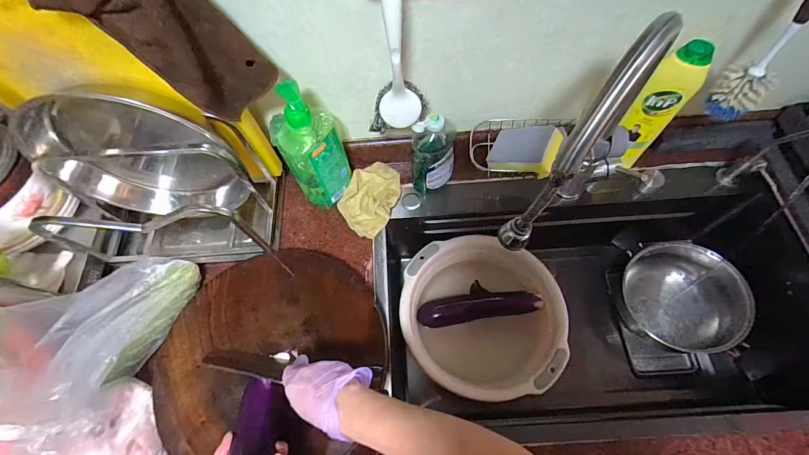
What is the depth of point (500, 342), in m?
0.675
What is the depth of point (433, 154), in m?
0.604
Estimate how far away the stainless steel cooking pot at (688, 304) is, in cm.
71.7
